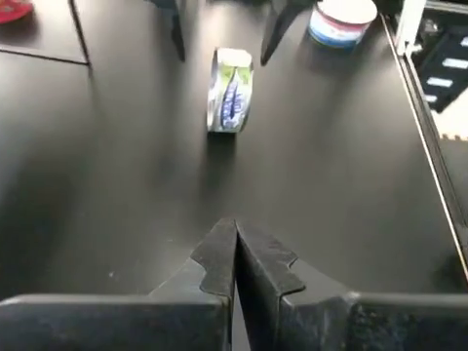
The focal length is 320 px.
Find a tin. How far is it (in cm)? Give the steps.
Pixel: (229, 90)
Edges: (226, 131), (233, 49)
Span in the image = sqrt((233 - 226)^2 + (131 - 49)^2) = 82 px
Actual span ≈ 8.1 cm
Depth = focal length * actual span / span in the image = 320 * 8.1 / 82 = 31.6 cm
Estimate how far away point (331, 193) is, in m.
0.329
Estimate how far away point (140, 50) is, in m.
0.422
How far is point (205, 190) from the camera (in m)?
0.319
